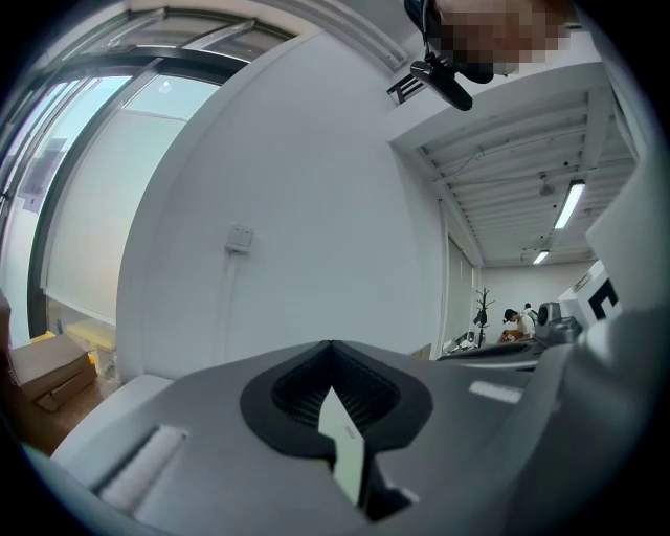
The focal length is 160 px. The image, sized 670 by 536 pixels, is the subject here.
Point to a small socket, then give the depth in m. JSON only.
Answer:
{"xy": [241, 240], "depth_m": 0.474}

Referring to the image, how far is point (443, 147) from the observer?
1288 millimetres

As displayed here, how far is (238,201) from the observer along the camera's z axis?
490 millimetres

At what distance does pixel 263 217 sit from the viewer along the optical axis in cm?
54.1

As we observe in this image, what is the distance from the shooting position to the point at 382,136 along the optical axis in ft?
3.620

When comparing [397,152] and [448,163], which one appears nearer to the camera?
[397,152]

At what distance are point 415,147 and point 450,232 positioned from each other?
6.681ft

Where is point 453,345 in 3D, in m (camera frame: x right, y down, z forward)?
(2.524, 1.688, 2.571)

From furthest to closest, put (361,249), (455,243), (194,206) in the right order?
(455,243)
(361,249)
(194,206)

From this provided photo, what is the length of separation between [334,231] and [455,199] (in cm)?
253.7

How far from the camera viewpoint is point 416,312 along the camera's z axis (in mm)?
1140

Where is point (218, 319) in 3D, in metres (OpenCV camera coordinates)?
(-0.369, 0.179, 0.430)

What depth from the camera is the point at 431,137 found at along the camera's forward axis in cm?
99.5

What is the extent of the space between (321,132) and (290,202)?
51.5 centimetres

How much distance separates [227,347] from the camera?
0.435 metres

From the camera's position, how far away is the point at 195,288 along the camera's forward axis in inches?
15.69

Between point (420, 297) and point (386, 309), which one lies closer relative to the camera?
point (386, 309)

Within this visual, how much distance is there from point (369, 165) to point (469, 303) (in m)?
4.786
